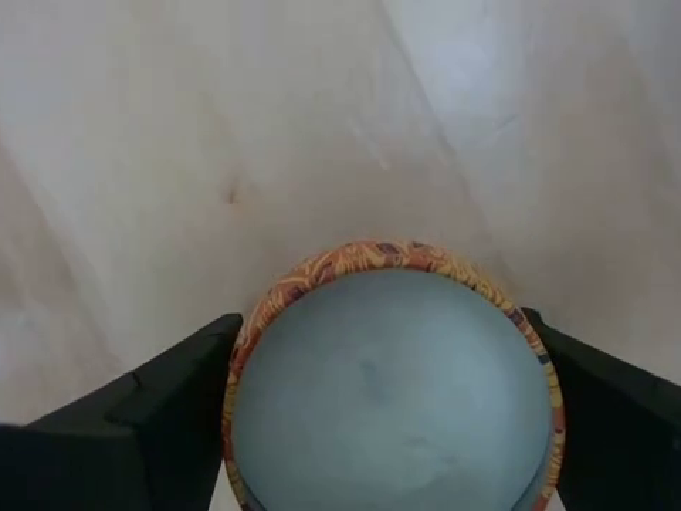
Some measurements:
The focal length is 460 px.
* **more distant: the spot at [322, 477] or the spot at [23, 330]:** the spot at [23, 330]
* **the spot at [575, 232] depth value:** 104 millimeters
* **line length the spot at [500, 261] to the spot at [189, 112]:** 78 millimeters
